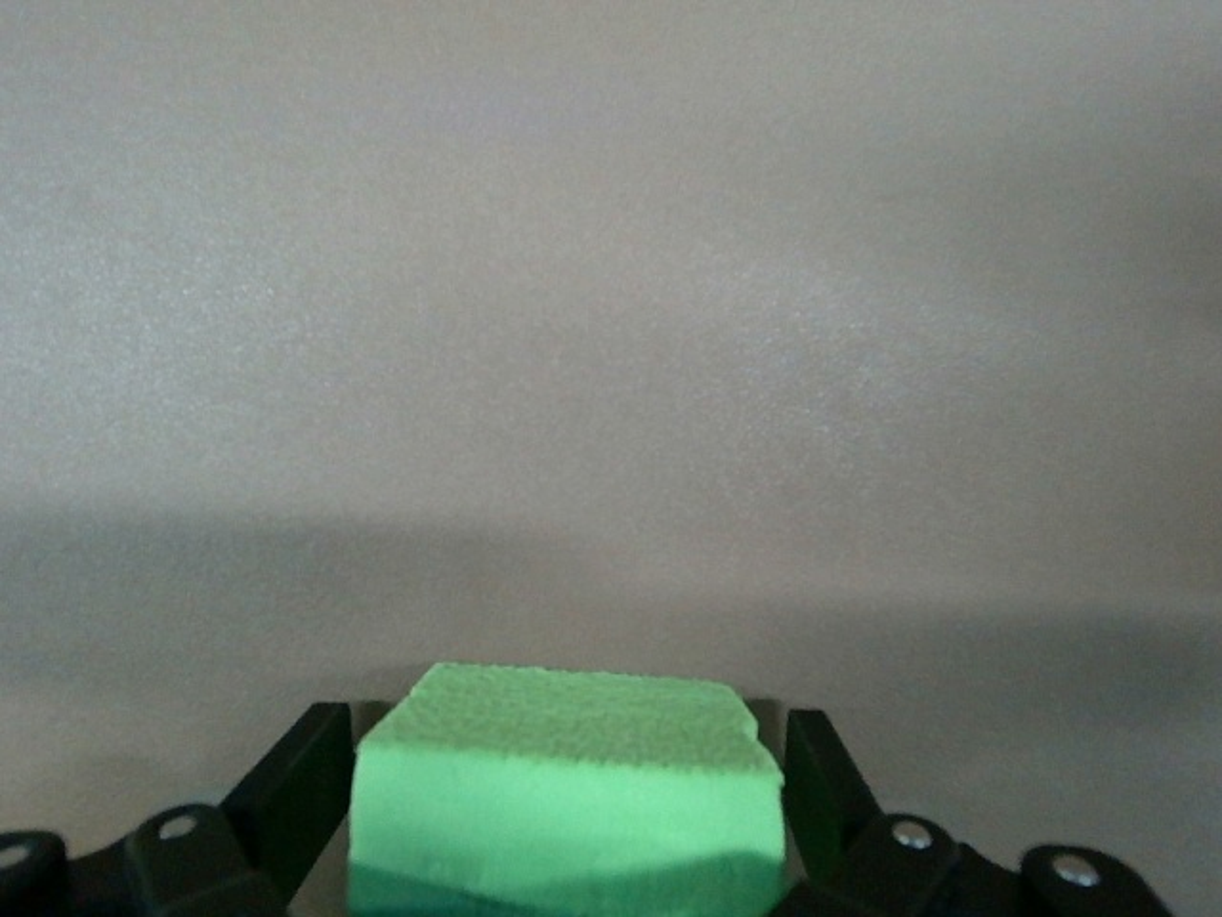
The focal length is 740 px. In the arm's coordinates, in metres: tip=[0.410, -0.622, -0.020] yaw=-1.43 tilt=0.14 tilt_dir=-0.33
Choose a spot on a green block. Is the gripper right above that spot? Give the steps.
Green block: at (569, 784)
Where the gripper would land: (570, 747)
Error right in the picture ≈ 0.000 m
Error up in the picture ≈ 0.015 m (as if seen from straight overhead; perspective puts the point's pixel below the landing spot)
Picture right, in the arm's axes = (cos(yaw), sin(yaw)) = (cos(-1.43), sin(-1.43)) = (0.140, -0.990)
Picture up, in the arm's axes = (-sin(yaw), cos(yaw)) = (0.990, 0.140)
Move = error right · picture right + error up · picture up = 0.000 · (0.140, -0.990) + 0.015 · (0.990, 0.140) = (0.015, 0.002) m
New position = tip + move = (0.410, -0.622) + (0.015, 0.002) = (0.425, -0.620) m
Distance to move = √(0.015² + 0.002²) = 0.015 m
Lined up (within 0.02 m)? 0.015 < 0.02, so yes
